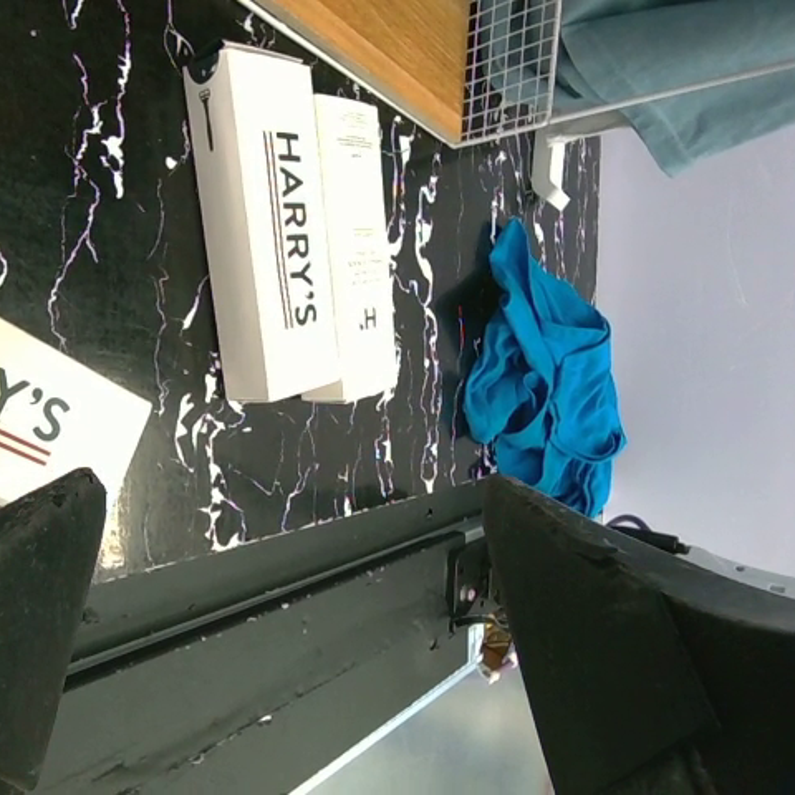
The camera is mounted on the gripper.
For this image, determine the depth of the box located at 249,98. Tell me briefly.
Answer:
Along the camera's viewing axis, the box located at 249,98 is 29.8 centimeters out.
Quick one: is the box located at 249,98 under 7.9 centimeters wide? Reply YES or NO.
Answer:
YES.
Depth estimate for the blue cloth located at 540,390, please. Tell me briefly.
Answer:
From the lens, the blue cloth located at 540,390 is about 55.8 centimeters away.
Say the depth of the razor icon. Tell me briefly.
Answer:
The estimated depth of the razor icon from the camera is 30.0 centimeters.
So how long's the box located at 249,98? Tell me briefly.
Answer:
The overall length of the box located at 249,98 works out to 16.5 centimeters.
